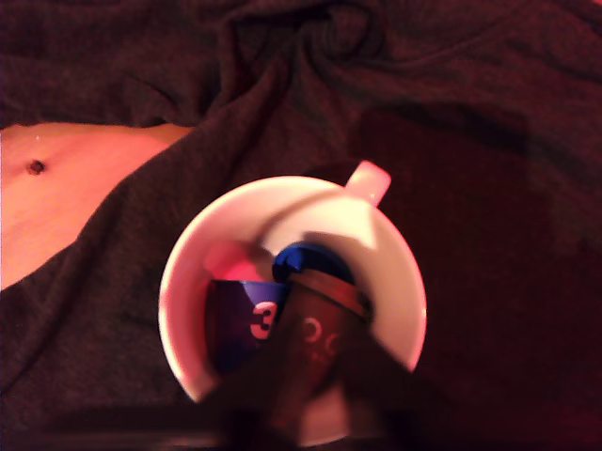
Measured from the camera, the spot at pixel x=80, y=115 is 211 mm away.
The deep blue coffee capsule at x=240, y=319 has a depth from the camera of 165 mm.
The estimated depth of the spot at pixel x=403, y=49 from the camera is 239 mm.
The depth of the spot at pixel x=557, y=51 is 254 mm.
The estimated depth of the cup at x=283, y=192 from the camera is 145 mm.
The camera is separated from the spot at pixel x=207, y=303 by 165 mm.
